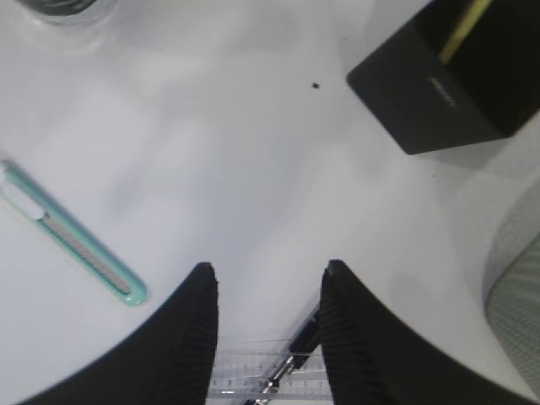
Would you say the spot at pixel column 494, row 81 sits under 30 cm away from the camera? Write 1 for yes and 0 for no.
1
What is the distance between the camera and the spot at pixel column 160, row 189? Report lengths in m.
0.280 m, roughly.
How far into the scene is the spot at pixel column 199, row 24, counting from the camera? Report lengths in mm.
Depth: 286 mm.
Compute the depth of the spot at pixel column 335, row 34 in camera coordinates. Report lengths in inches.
Maybe 11.8 in.
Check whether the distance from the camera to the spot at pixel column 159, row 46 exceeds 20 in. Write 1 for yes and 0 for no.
0
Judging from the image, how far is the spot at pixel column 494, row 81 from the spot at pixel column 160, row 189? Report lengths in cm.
Roughly 20.6 cm.
